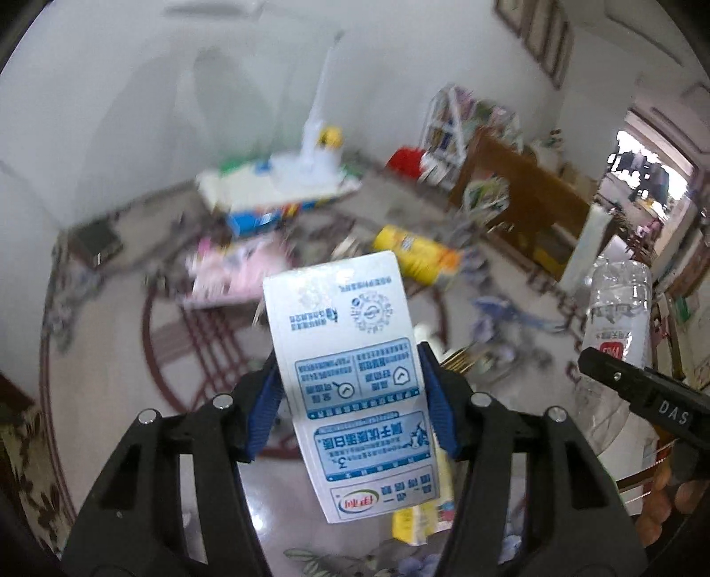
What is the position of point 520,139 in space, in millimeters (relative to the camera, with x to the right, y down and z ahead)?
(1061, -885, 1333)

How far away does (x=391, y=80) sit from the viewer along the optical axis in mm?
723

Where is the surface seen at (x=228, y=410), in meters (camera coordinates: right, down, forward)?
(-0.039, 0.041, 0.071)

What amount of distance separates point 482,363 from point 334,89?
758mm

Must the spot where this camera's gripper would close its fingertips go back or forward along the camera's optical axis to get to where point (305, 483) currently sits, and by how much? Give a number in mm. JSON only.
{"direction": "forward", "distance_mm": 69}

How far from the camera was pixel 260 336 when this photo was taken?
308 millimetres

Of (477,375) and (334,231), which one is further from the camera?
(334,231)

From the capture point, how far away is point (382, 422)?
0.302 ft

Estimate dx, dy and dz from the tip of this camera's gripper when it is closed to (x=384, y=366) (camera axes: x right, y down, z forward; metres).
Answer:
(0.012, -0.002, -0.034)

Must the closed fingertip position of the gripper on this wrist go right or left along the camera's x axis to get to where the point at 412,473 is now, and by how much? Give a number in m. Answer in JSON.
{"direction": "right", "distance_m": 0.024}

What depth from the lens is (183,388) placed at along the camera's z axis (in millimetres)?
240

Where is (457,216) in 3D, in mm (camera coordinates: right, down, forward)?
(243, -144, 597)

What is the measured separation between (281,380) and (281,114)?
27.80 inches

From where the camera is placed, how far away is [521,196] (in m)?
0.526

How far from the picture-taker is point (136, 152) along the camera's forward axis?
41.3cm

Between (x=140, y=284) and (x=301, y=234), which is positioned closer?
(x=140, y=284)

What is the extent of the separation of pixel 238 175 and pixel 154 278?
1.000ft

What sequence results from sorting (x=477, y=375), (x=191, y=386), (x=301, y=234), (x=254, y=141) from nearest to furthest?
(x=191, y=386), (x=477, y=375), (x=301, y=234), (x=254, y=141)

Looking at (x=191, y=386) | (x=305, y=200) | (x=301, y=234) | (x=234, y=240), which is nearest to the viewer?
(x=191, y=386)

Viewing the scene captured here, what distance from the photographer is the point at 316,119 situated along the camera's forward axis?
21.31 inches

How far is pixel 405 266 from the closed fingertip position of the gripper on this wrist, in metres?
0.292

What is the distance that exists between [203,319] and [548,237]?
67.9 cm

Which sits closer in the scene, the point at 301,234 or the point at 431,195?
the point at 301,234

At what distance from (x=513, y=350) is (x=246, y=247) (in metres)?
0.381

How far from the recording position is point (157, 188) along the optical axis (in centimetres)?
50.7

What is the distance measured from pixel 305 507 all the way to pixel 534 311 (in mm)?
457

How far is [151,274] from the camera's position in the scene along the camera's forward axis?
341mm
